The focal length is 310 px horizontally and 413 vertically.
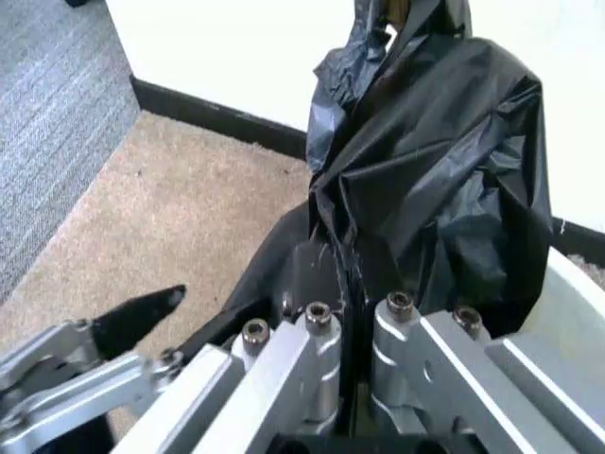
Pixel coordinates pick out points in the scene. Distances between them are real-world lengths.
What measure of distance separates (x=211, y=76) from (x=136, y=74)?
184mm

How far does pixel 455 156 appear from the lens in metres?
0.14

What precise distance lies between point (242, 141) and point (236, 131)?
0.02 metres

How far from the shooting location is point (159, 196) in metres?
0.55

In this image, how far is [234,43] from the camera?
1.577 feet

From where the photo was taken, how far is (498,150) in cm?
14.0

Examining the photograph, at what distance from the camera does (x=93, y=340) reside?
0.592 ft

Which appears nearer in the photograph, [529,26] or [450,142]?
[450,142]

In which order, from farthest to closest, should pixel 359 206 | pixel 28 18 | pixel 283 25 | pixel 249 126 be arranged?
pixel 28 18, pixel 249 126, pixel 283 25, pixel 359 206

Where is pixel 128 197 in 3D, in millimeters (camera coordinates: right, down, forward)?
(-312, -43, 551)

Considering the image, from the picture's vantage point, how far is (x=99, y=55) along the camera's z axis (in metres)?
0.74

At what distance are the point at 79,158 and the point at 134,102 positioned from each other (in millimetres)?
144

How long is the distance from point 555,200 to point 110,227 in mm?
704

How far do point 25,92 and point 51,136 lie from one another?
0.15 metres

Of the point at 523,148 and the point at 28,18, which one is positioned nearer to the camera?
the point at 523,148

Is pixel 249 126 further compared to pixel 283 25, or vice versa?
pixel 249 126

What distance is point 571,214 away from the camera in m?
0.45

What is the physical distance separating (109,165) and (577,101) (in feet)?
2.40

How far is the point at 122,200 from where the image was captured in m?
0.55

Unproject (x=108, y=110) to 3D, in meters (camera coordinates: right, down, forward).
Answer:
(-0.417, -0.193, 0.659)

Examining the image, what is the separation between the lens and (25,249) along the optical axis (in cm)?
50.4

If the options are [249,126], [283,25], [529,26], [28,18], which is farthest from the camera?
[28,18]

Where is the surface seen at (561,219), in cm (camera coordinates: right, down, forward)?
(39.1, -1.0, 45.5)
